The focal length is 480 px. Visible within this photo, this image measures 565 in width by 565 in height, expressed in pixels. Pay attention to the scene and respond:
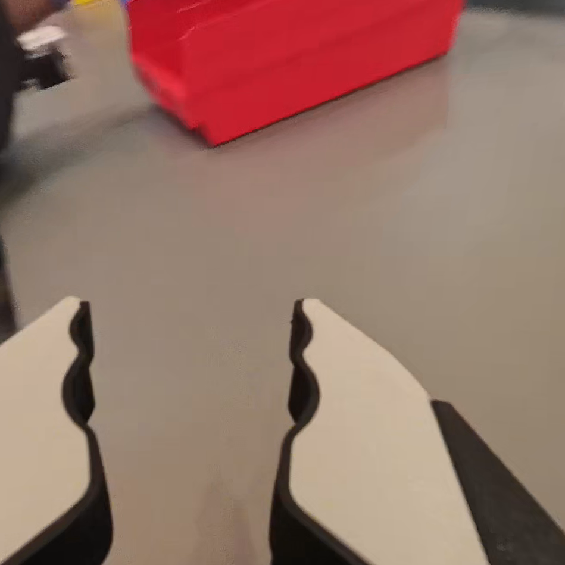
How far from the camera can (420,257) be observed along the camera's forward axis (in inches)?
12.26

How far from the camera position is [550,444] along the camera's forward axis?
211mm

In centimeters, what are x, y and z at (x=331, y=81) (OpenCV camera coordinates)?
(4.0, -18.5, 49.3)

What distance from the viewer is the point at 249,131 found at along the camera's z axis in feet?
1.58

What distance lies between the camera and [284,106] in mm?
483

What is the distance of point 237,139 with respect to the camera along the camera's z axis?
1.569ft

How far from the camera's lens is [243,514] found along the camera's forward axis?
193 millimetres

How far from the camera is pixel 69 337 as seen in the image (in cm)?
10.0

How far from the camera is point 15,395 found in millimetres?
81

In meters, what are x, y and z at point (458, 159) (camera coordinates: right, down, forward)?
(0.122, -0.086, 0.392)

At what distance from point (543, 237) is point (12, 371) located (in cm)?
30.4

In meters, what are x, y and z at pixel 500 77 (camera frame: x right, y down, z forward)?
(0.183, -0.175, 0.489)

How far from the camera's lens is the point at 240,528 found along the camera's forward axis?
188mm
